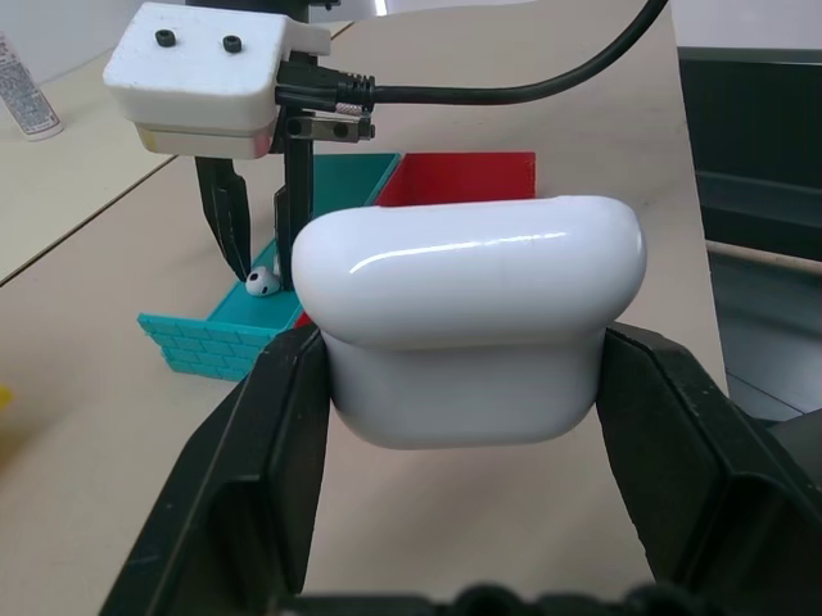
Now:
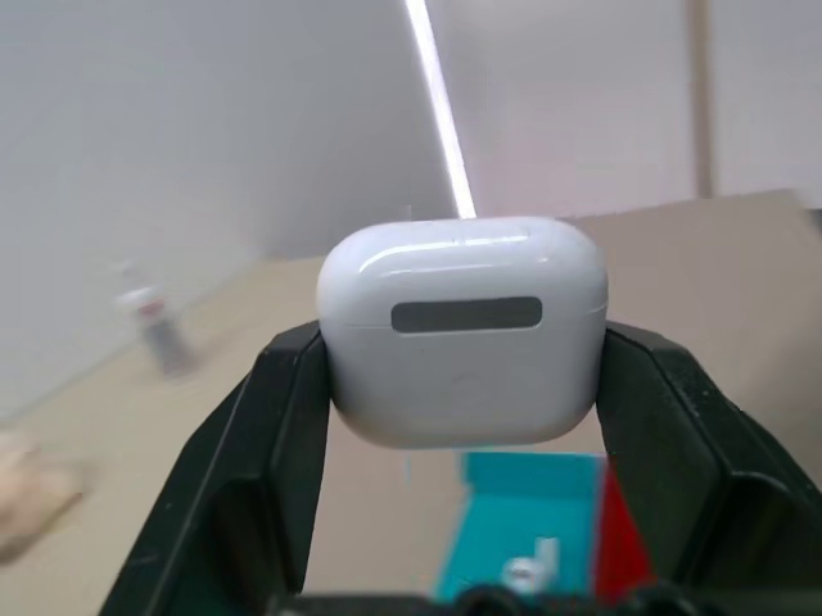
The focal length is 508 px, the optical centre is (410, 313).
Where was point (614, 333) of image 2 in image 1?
on the gripper
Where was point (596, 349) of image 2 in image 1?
on the gripper
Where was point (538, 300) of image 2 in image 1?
moved
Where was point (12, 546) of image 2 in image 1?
out of view
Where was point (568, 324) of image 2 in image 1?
moved
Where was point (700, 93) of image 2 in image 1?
out of view
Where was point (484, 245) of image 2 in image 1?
moved
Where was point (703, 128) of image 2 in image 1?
out of view
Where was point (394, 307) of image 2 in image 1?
moved
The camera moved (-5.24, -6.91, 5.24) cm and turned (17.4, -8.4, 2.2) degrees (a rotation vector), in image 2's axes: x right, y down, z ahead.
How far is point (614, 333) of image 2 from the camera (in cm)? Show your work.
In image 1: it moves with the camera, so can't triangulate
Estimated depth ≈ 8.7 cm
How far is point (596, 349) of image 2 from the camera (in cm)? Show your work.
In image 1: it moves with the camera, so can't triangulate
Estimated depth ≈ 8.7 cm
